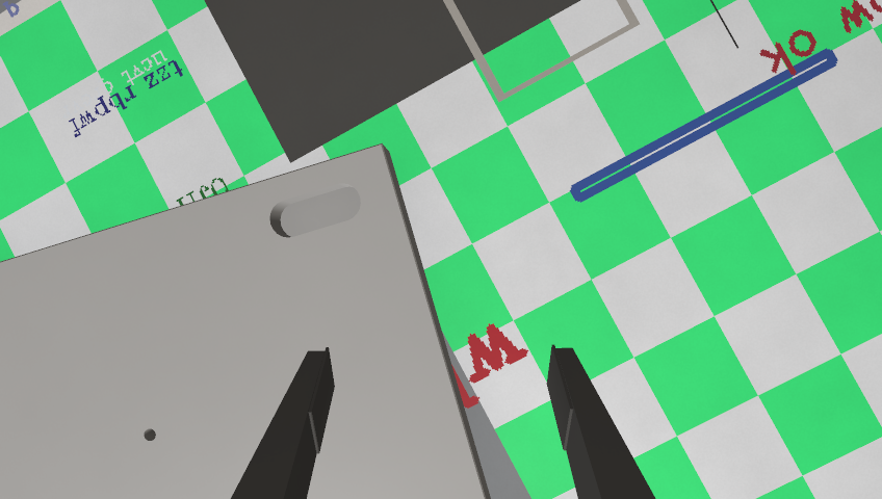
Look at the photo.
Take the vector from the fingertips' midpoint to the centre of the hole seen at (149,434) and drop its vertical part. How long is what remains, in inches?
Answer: Approximately 5 inches.
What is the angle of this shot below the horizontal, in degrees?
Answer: Approximately 86°.
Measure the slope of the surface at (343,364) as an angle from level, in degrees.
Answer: Approximately 0°.
